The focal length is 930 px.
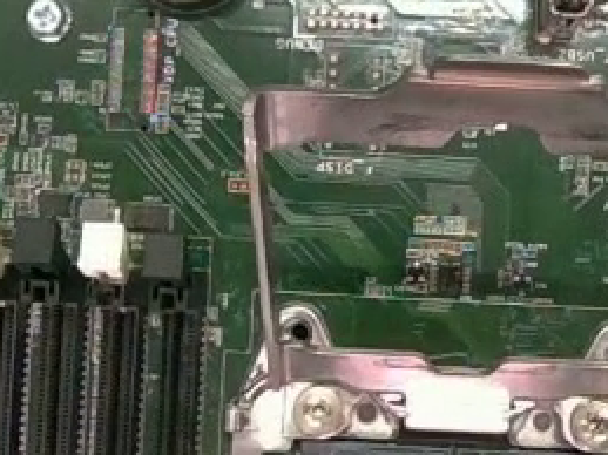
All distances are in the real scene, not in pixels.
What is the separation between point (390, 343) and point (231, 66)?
0.185 feet

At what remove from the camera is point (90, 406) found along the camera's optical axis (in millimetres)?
165

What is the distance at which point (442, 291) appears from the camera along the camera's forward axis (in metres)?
0.162

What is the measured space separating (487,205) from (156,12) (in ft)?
0.223

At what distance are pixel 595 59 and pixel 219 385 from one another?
0.088 m

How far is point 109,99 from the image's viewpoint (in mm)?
170

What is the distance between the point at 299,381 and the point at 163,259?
32 millimetres

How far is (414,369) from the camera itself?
0.521 ft

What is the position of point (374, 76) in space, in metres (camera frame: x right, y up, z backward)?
(0.013, 0.027, -0.166)

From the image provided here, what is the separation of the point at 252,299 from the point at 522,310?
4.7 cm

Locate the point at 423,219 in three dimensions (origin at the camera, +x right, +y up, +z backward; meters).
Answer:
(0.021, 0.001, -0.163)

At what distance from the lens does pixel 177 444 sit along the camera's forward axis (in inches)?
6.43

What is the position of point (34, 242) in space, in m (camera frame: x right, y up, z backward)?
(-0.042, -0.003, -0.152)

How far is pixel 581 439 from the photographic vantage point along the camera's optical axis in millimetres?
153

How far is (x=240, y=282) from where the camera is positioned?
165 mm

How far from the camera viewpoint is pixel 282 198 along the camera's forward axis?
16.6 cm

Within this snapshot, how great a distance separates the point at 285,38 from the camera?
167 millimetres

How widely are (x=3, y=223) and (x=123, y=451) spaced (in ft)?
0.149
